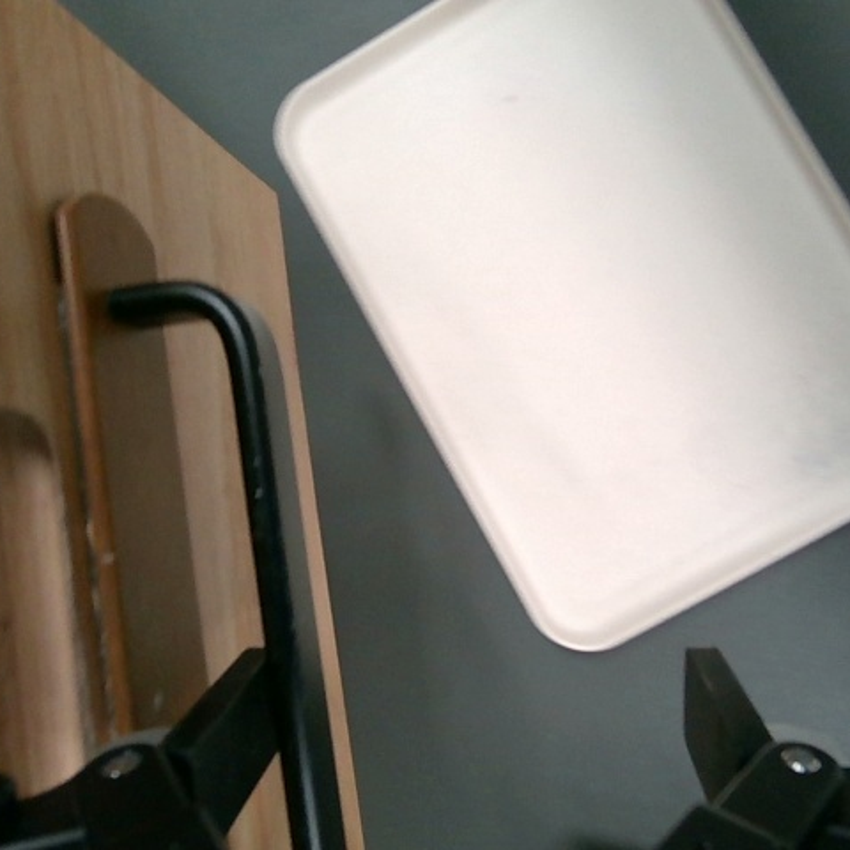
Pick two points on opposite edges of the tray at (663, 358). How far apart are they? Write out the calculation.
Physical span ~ 27.9 cm
Edges: (408, 389), (820, 165)
Apparent span = sqrt((820 - 408)**2 + (389 - 165)**2) = 469 px
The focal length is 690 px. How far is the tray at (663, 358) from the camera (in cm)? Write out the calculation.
Distance from the camera = focal length * physical span / apparent span = 690 * 27.9 / 469 = 41.0 cm
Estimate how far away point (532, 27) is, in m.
0.413
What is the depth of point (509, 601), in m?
0.414
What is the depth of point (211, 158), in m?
0.232
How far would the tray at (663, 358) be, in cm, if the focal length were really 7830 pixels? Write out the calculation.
Distance from the camera = focal length * physical span / apparent span = 7830 * 27.9 / 469 = 465.8 cm
